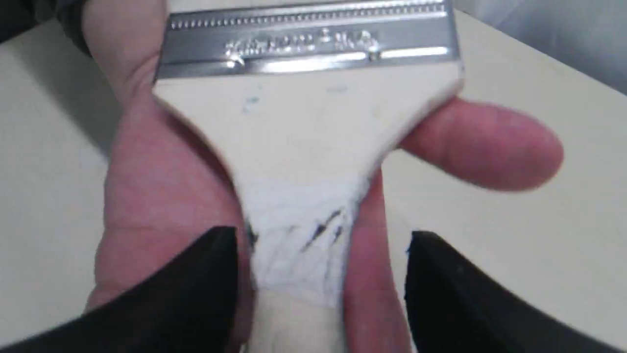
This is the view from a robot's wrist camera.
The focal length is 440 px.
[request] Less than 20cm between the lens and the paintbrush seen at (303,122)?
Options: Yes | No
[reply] Yes
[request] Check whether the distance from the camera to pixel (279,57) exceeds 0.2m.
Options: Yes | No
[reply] No
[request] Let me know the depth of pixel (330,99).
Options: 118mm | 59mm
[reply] 118mm
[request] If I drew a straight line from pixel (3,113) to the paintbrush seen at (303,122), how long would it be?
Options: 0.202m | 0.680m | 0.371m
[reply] 0.371m
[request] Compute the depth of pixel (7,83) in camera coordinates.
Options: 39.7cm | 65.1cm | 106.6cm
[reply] 39.7cm
